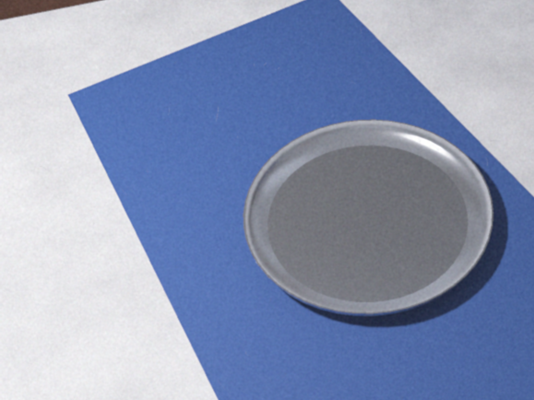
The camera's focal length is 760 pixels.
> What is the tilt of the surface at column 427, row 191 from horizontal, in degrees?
0 degrees
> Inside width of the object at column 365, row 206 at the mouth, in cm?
18 cm
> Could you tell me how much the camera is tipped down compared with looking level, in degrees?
49 degrees
